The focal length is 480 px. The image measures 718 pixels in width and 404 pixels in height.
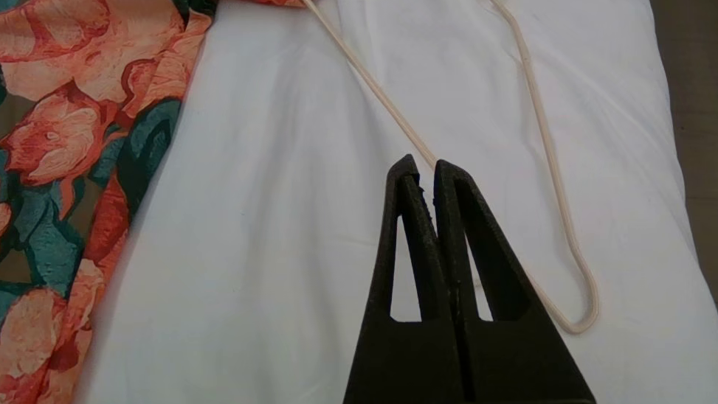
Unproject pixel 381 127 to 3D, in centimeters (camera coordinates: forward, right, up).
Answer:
(27.0, 1.3, 4.2)

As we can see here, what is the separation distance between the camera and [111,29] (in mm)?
320

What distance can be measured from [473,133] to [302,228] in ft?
0.357

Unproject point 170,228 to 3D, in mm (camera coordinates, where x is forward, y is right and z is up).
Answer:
(257, -98, -14)

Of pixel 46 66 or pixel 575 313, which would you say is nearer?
pixel 575 313

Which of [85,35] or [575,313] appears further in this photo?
[85,35]

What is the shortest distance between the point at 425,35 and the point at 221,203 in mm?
160

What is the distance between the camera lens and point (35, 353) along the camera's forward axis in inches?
8.73

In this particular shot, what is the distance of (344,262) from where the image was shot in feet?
0.800

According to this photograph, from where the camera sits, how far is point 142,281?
0.245 meters

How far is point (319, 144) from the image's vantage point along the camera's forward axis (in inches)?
10.63

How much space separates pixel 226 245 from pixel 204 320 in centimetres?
3.9

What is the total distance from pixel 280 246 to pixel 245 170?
5.0 cm

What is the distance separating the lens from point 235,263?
25.0cm

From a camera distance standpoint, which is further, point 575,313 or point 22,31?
point 22,31

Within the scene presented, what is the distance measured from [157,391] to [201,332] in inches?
1.21

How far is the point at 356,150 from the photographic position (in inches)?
10.47

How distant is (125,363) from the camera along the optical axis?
230 mm

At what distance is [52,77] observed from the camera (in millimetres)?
305

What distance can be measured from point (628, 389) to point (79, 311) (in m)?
0.249

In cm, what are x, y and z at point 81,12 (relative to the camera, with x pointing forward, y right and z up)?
(31.7, -17.9, 12.3)
